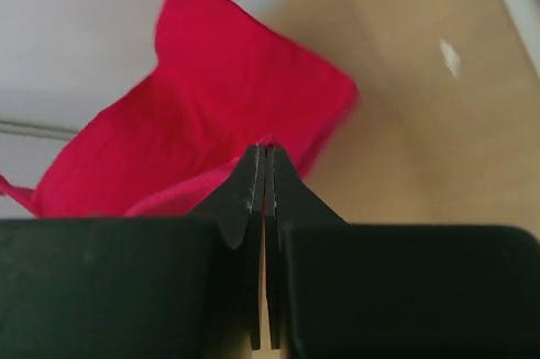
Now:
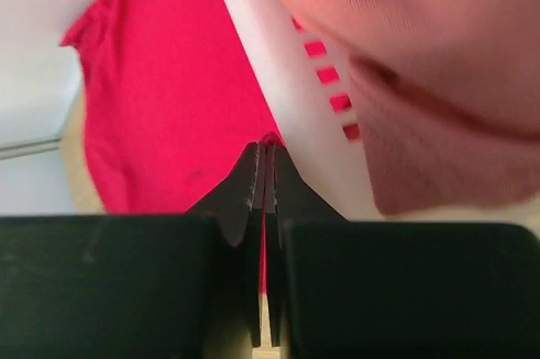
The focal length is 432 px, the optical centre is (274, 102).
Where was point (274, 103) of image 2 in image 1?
out of view
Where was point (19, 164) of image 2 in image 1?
[47, 139]
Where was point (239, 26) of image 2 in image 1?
[521, 11]
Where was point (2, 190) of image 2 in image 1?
[27, 160]
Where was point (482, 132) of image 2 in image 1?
out of view
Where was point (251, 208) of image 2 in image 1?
on the gripper
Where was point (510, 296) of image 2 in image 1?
on the gripper
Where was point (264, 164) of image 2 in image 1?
on the gripper
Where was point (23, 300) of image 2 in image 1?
on the gripper
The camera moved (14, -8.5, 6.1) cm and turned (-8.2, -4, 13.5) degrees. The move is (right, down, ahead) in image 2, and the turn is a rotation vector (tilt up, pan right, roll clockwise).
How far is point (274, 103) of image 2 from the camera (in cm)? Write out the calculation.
Match in image 1: out of view, so can't triangulate
Depth ≈ 13.9 cm
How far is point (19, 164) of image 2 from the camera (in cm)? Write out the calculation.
Match in image 1: (47, 139)
Lens distortion: small
With the camera's turn undone = (47, 139) rotated by (8.2, 4, -13.5) degrees = (93, 124)
Shift in x = 93 − 19 = 74 px
Pixels from centre = 93 − 274 = -181 px
Depth = (focal length × move right − pixels from centre × move ahead) ÷ shift = (432 × 14 − (-181) × 6.1) ÷ 74 = (6048 − (-1104.1)) ÷ 74 = 7152.1 ÷ 74 = 96.7 cm
